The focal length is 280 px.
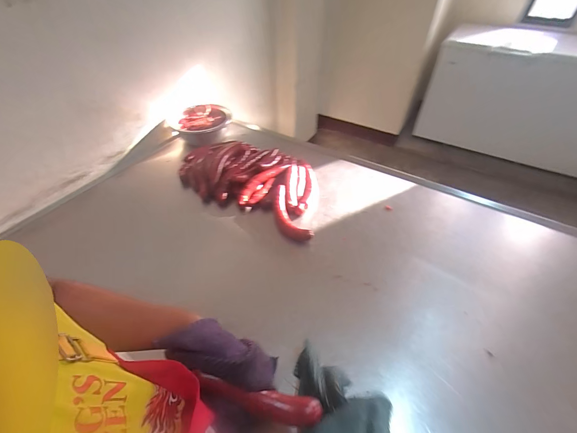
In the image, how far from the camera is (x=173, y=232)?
1071 millimetres

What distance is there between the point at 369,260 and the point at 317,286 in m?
0.18

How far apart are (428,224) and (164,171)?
3.575 feet

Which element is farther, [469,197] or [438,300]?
[469,197]

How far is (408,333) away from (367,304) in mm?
121

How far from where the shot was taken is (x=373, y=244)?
35.57 inches

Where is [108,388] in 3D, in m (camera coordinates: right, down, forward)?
(-0.179, 0.171, 0.277)

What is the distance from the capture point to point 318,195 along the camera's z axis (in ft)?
3.57

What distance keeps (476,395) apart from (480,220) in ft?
2.02

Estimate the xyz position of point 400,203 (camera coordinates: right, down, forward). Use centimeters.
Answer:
(41.6, -4.9, 103.6)

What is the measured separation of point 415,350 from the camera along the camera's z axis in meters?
0.69

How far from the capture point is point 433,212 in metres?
1.02

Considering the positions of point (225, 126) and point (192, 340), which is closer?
point (192, 340)

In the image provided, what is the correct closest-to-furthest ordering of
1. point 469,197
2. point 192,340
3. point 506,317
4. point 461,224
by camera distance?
point 192,340 → point 506,317 → point 461,224 → point 469,197

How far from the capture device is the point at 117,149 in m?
1.21

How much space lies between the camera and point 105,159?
1.16 m

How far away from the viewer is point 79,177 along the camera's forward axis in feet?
3.57

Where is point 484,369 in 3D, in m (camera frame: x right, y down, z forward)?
(0.462, 0.360, 0.656)

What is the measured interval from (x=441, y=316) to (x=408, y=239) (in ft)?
0.84

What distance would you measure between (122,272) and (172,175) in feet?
1.41

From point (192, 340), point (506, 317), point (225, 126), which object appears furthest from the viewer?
point (225, 126)

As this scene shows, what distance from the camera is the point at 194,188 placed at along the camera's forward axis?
1123 millimetres

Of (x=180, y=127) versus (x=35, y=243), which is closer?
(x=35, y=243)
